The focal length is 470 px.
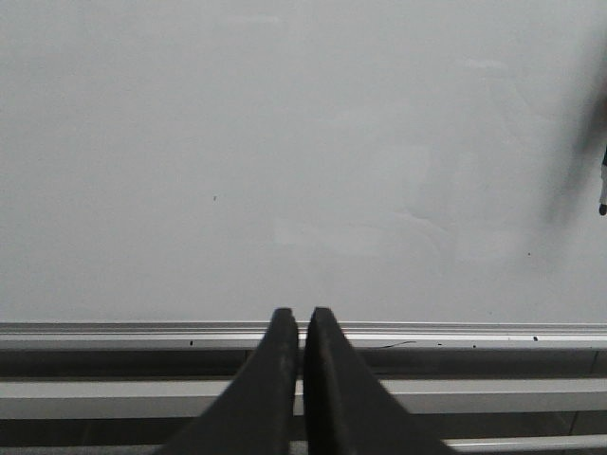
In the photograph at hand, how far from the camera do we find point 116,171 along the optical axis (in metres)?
0.270

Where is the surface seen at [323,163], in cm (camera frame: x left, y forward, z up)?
(-1.2, 27.4, 2.7)

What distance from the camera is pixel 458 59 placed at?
0.258 metres

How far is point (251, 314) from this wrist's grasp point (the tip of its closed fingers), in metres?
0.199

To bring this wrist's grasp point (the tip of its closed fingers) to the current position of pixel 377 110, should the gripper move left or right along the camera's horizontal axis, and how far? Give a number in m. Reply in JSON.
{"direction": "right", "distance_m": 0.042}

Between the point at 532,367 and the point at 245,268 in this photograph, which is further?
the point at 532,367

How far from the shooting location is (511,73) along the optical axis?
0.862 feet

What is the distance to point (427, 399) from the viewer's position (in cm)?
34.3

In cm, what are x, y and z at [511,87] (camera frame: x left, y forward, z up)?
(-11.7, 26.6, 6.8)

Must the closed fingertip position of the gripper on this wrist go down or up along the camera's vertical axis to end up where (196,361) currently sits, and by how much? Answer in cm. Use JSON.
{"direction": "down", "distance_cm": 7.3}

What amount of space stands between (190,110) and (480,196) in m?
0.180

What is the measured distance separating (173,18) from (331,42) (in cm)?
8.3

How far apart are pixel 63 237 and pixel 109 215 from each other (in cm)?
3.2

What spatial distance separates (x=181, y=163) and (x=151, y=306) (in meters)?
0.099

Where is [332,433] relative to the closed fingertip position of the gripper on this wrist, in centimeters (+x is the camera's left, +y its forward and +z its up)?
(-0.4, -5.1, 0.2)

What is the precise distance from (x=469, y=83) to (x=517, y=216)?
0.300 feet

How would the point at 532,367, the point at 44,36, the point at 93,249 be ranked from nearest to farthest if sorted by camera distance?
the point at 44,36
the point at 93,249
the point at 532,367

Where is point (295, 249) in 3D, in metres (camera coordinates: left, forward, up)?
(0.005, 0.293, -0.026)

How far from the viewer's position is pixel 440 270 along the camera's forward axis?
30.6 cm

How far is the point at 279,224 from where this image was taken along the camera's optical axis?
0.939 ft

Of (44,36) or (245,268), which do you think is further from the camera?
(245,268)

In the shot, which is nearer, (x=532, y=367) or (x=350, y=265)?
(x=350, y=265)

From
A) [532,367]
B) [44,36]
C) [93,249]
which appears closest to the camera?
[44,36]

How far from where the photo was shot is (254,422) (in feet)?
0.221

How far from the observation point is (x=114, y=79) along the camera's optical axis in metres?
0.251

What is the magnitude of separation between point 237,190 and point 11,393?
201mm

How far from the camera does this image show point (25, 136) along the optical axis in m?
0.259
